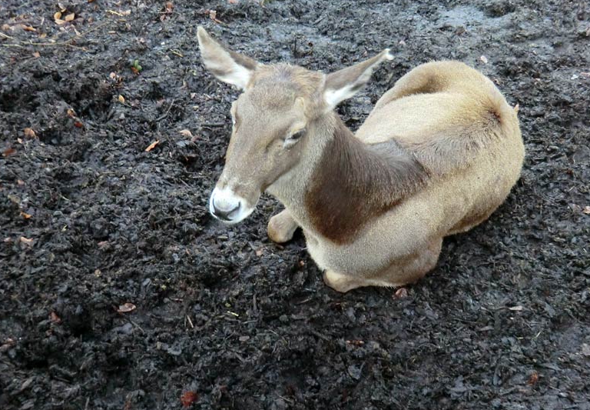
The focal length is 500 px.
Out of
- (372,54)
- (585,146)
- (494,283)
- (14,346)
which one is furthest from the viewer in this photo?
(372,54)

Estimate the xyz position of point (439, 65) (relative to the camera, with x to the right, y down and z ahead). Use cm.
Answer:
(150, -144, 520)

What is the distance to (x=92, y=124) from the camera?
519cm

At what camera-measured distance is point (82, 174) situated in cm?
472

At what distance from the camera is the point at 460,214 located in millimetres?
4191

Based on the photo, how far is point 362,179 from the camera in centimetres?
360

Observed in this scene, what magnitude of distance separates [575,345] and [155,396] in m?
3.24

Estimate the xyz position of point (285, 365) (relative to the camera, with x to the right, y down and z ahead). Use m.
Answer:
(-0.07, 1.18, 3.73)

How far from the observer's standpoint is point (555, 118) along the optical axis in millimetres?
5673

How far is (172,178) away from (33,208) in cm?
122

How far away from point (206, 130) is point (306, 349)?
263 cm

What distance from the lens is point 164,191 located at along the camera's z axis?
475 centimetres

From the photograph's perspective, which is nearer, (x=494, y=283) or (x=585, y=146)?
(x=494, y=283)

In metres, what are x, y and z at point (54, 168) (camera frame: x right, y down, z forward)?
(-2.21, -0.34, 4.67)

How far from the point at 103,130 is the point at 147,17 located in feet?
6.83

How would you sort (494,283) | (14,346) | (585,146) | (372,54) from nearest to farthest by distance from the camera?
(14,346)
(494,283)
(585,146)
(372,54)

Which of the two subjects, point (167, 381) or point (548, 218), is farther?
point (548, 218)

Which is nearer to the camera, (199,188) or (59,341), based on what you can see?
(59,341)

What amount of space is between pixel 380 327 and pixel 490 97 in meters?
2.33

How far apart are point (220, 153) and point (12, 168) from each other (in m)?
1.87

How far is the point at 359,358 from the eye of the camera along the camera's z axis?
12.6ft

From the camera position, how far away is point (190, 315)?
12.9ft

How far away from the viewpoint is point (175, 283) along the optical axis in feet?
13.4
